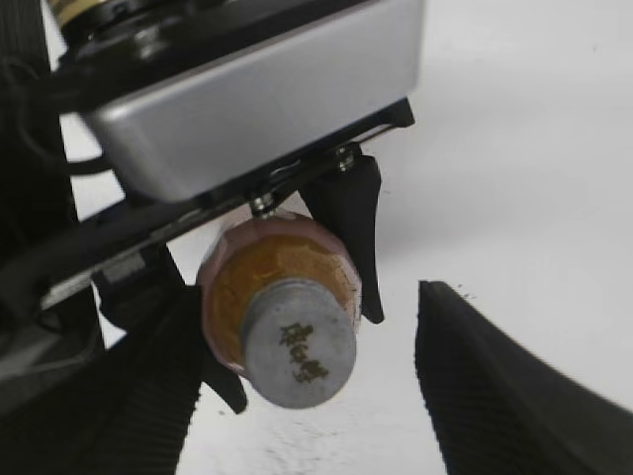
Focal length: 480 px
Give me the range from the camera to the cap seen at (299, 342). Around 11.7 centimeters.
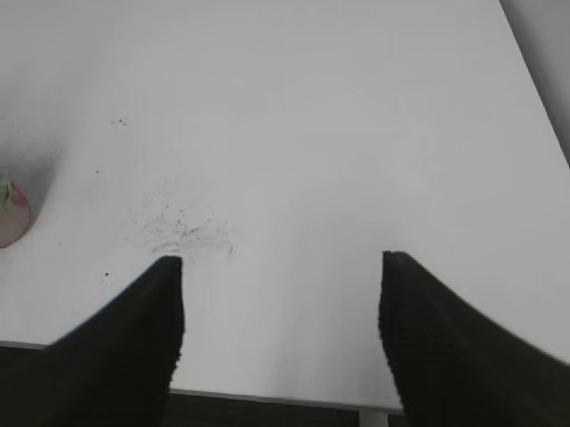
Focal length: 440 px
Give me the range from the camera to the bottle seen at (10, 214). Around 38.7 centimeters.
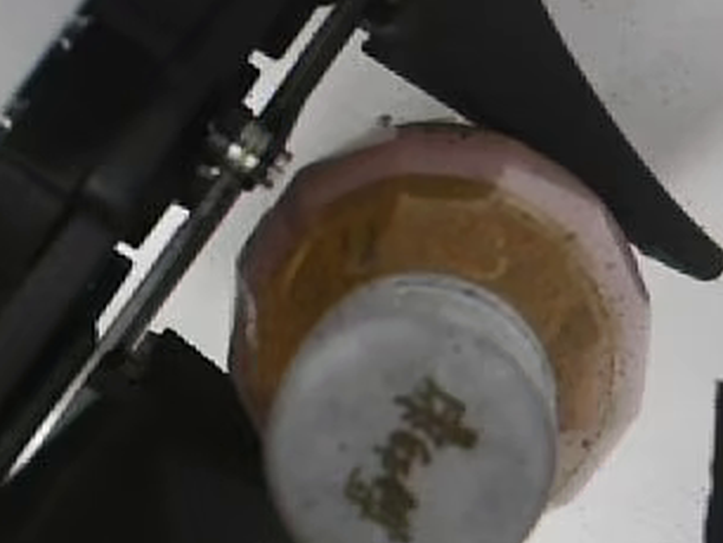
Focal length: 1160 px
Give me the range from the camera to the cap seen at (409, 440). Around 10.8 centimeters.
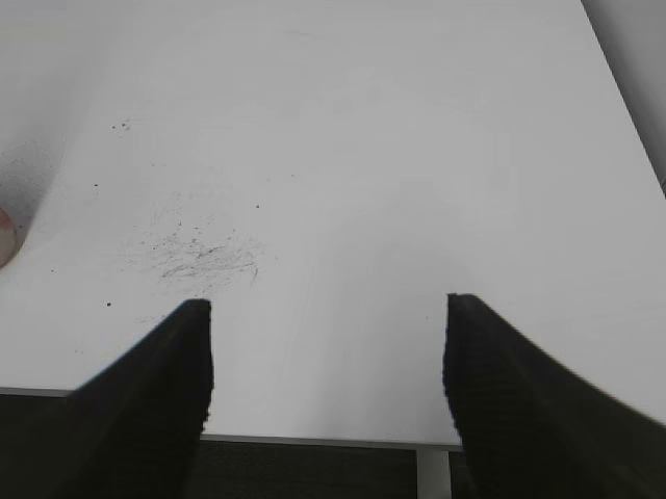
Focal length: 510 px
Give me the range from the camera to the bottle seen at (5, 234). Around 39.1 centimeters.
